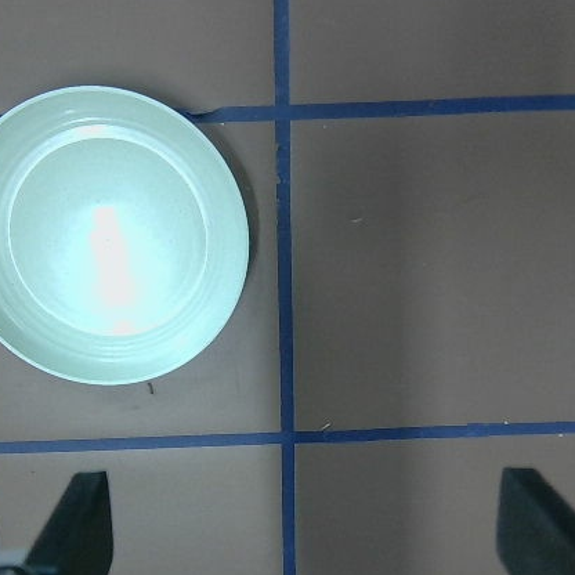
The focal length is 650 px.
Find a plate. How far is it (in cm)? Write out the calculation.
Position in the image: (100, 231)
Opposite edges: (99, 87), (99, 383)
Size in the image = 383 - 87 = 296 px
Physical size ≈ 19.6 cm
Distance = focal length · physical size / size in the image = 650 · 19.6 / 296 = 43.0 cm
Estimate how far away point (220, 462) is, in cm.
49.8
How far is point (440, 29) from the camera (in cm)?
41.9
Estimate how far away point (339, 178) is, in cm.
44.3
